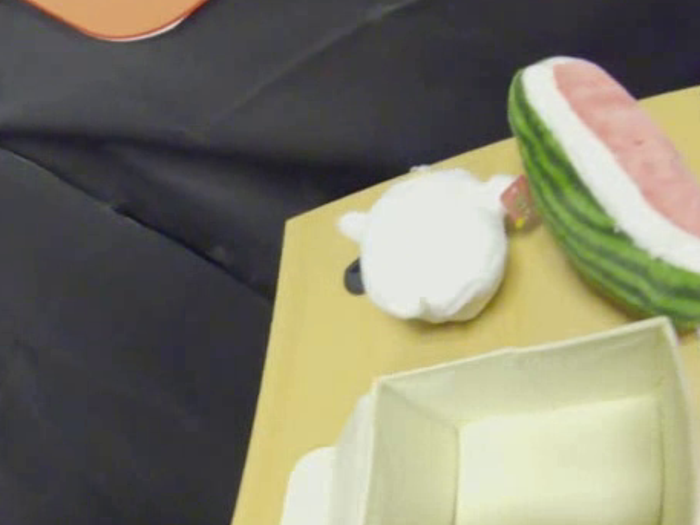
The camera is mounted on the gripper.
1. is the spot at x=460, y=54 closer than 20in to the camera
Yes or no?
no
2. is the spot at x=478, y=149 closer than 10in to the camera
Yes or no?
no
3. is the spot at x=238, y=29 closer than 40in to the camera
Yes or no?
yes
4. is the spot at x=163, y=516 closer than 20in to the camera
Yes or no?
no
